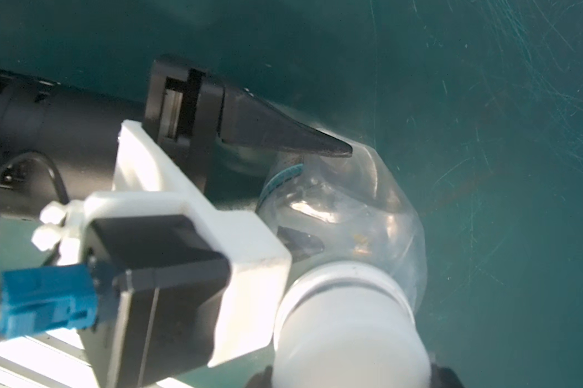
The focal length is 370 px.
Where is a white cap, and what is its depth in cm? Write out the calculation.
Location: (350, 379)
Edges: (274, 362), (430, 374)
Apparent size = √((430 − 274)² + (374 − 362)²) = 156 px
Physical size ≈ 3.8 cm
Depth = focal length × physical size ÷ apparent size = 370 × 3.8 ÷ 156 = 9.0 cm
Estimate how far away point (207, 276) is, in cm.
8.8
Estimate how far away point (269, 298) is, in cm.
10.1
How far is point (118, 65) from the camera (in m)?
0.224
